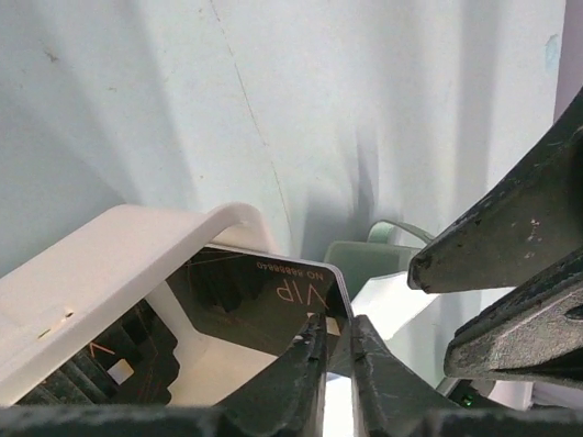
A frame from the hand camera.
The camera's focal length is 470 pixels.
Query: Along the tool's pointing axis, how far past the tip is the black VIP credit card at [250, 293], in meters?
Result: Roughly 0.014 meters ahead of the tips.
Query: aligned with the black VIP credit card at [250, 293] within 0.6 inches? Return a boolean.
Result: false
